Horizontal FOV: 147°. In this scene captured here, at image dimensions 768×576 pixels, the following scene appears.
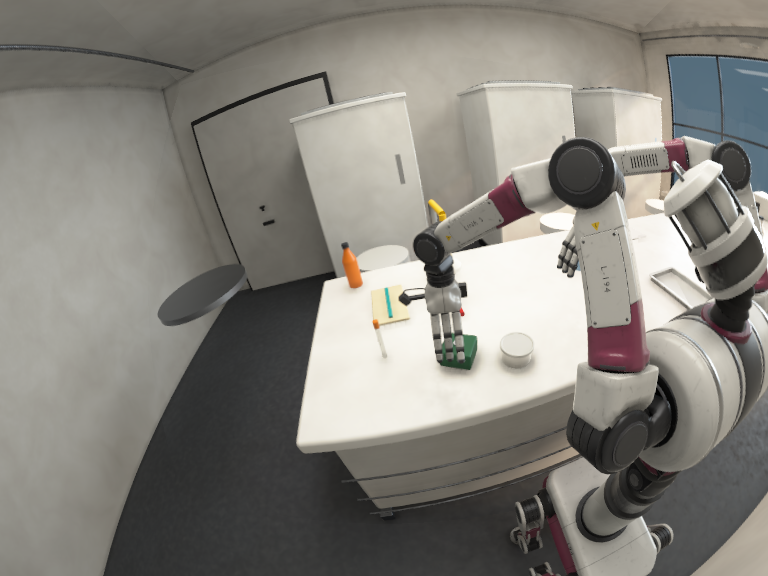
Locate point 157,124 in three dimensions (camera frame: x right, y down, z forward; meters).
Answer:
(-2.634, -1.901, 2.420)

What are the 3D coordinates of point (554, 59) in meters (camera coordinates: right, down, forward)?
(2.162, -2.897, 2.586)

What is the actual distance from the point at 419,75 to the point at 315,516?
3944 mm

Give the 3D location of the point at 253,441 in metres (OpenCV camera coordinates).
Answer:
(-0.886, 1.042, 1.722)

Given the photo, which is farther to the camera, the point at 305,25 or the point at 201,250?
the point at 201,250

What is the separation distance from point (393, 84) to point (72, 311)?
3.665m

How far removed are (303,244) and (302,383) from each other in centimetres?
187.9

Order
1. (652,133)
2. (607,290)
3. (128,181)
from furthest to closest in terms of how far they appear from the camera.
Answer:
(652,133) → (128,181) → (607,290)

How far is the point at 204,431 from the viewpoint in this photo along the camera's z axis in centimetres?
182.8

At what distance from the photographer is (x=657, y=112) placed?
2.037m

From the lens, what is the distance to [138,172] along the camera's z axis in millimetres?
2162

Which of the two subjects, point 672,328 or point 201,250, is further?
point 201,250

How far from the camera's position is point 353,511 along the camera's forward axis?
124.1 centimetres

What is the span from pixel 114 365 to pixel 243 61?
3326 mm

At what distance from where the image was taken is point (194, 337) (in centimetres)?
282.1

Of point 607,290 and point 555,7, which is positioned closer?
point 607,290

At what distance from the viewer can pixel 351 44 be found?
251.1cm

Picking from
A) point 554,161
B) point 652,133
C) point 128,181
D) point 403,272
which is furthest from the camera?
point 652,133

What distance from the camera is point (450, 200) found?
3.508 metres

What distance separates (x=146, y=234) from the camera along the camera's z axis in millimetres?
2279

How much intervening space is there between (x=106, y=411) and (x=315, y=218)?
289.5cm

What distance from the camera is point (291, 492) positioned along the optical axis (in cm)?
137.3

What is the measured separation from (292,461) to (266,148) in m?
3.019
